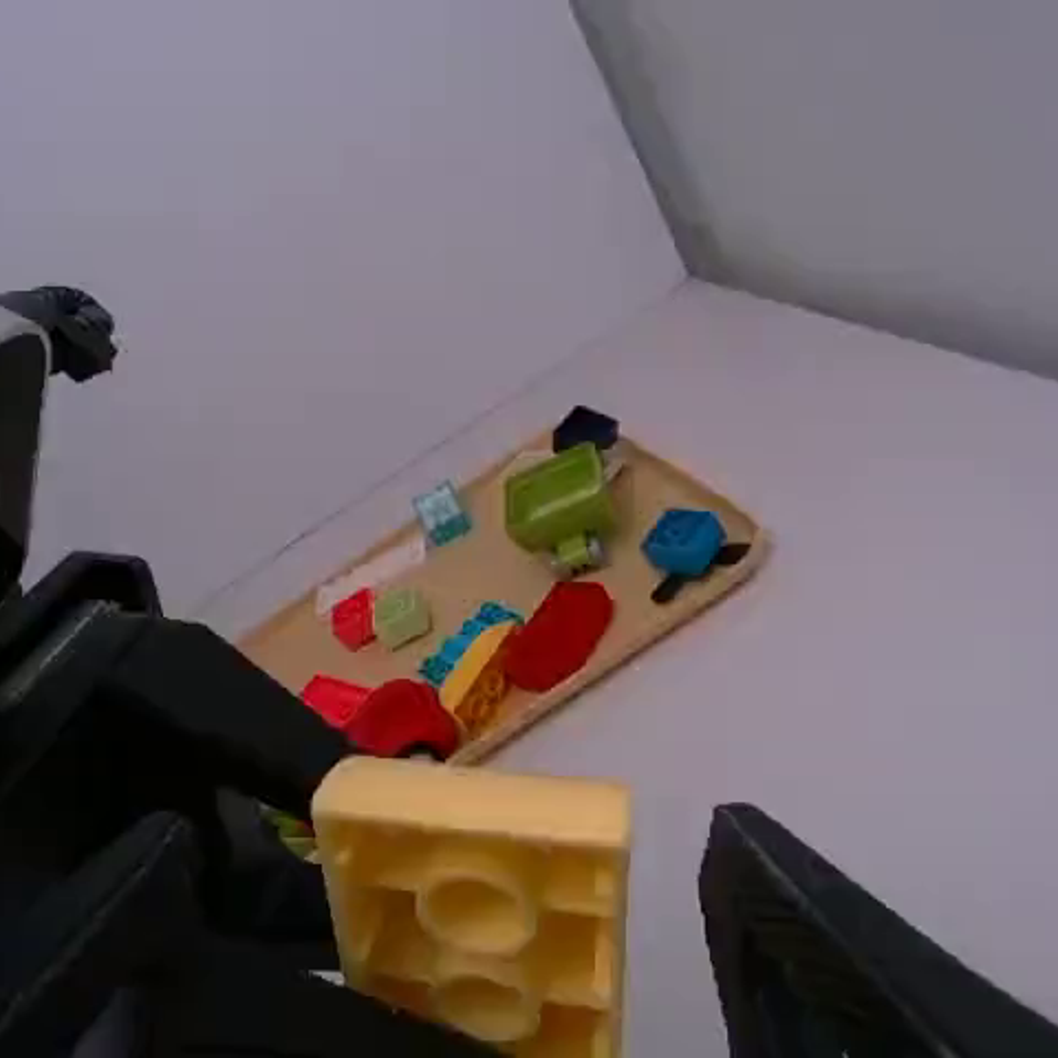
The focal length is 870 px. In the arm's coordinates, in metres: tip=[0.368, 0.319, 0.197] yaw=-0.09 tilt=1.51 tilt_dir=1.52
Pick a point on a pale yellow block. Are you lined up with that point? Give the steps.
Pale yellow block: pixel (477, 882)
Spot straight below the gripper: (454, 856)
Offset right in the image ≈ 0.002 m
Offset up in the image ≈ -0.005 m
Image right, in the arm's axes = (cos(yaw), sin(yaw)) = (cos(-0.09), sin(-0.09)) = (0.996, -0.090)
Image up, in the arm's axes = (-sin(yaw), cos(yaw)) = (0.090, 0.996)
Move = offset right × image right + offset up × image up = 0.002 × (0.996, -0.090) + (-0.005) × (0.090, 0.996) = (0.002, -0.005) m
New position = tip + move = (0.368, 0.319) + (0.002, -0.005) = (0.370, 0.314) m
Length of the move = √(0.002² + (-0.005)²) = 0.005 m
Lined up (within 0.02 m)? 0.005 < 0.02, so yes
